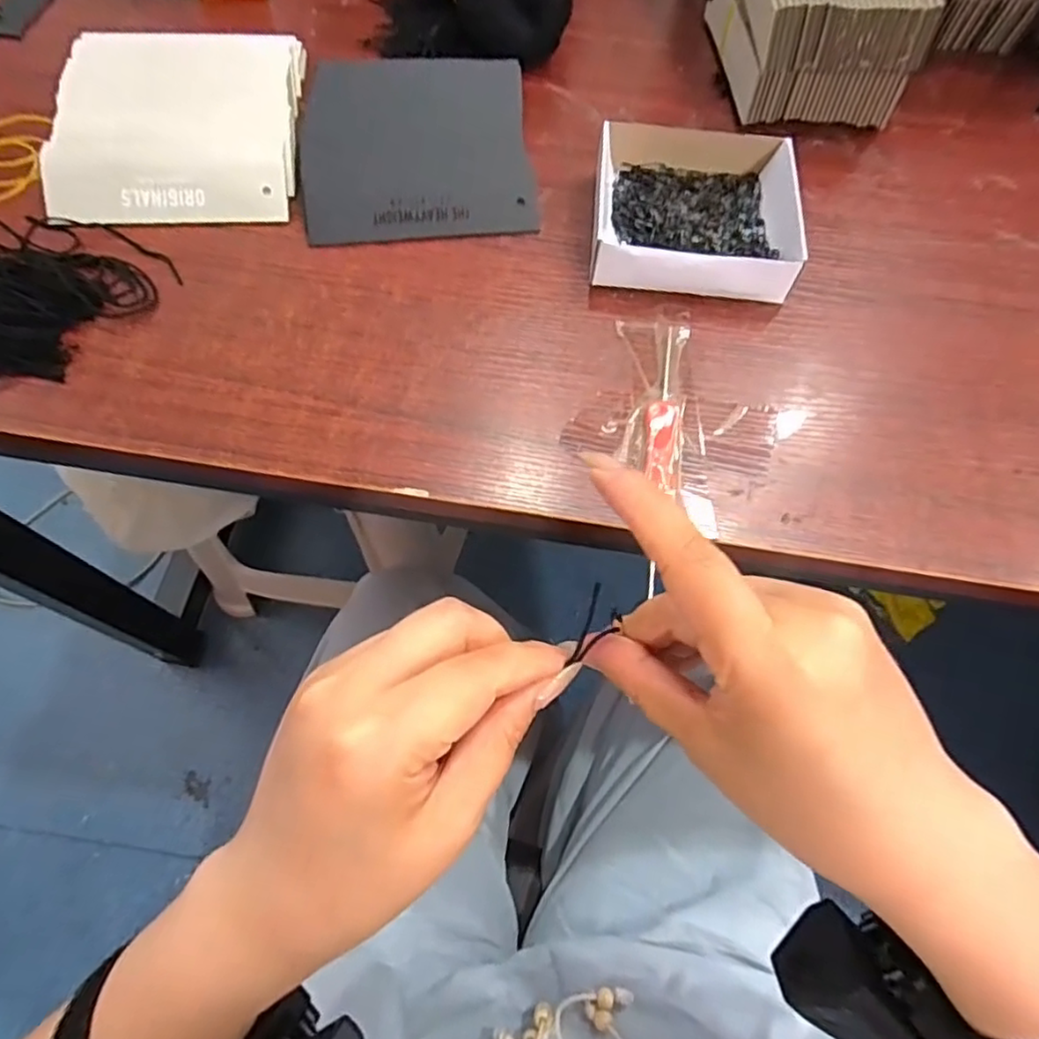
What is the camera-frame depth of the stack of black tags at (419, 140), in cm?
36.0
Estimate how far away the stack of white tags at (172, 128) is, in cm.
36.2
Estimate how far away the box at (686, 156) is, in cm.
35.1
